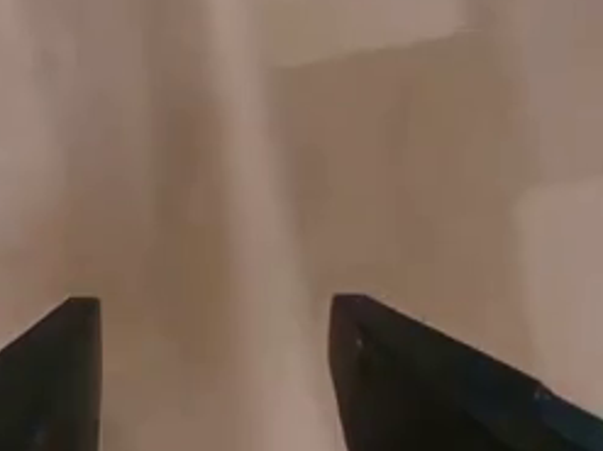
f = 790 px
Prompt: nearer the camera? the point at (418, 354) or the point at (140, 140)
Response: The closer one is the point at (418, 354).

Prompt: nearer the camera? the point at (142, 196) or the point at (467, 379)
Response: The closer one is the point at (467, 379).

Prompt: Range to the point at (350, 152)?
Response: It's 168 mm away.

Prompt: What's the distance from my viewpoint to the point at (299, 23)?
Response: About 163 mm.

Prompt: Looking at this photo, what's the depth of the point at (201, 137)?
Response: The point at (201, 137) sits about 161 mm away.

